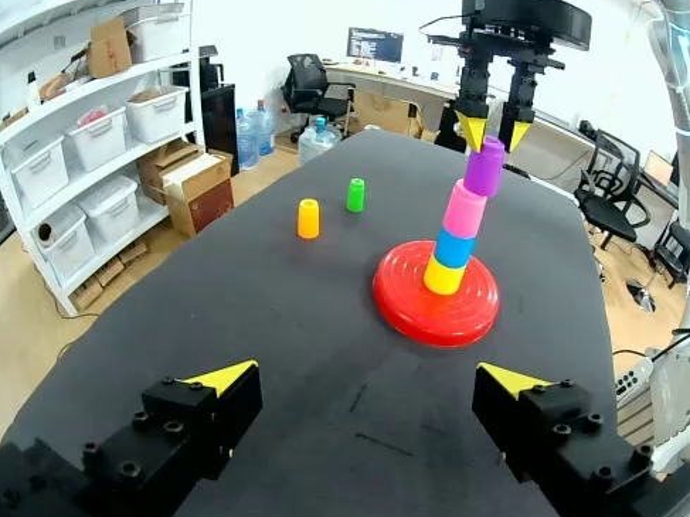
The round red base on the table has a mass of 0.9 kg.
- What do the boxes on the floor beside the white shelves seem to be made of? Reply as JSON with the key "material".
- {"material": "cardboard"}
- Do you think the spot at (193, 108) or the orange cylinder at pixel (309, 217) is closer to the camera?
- The orange cylinder at pixel (309, 217)
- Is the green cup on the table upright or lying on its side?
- The green cup is standing upright.
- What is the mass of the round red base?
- 0.9 kg
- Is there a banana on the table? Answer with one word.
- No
